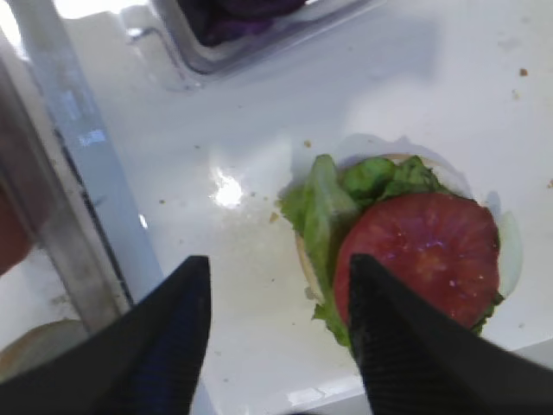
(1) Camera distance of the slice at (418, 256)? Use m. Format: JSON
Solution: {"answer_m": 0.172}
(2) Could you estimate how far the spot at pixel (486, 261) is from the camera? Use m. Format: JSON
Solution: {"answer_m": 0.174}
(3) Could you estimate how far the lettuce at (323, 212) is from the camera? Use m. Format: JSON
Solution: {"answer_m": 0.170}
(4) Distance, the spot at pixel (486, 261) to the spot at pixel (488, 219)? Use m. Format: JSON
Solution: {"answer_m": 0.018}
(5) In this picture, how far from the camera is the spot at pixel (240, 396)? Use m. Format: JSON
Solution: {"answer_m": 0.233}
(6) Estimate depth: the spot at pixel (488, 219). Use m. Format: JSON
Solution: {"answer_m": 0.178}
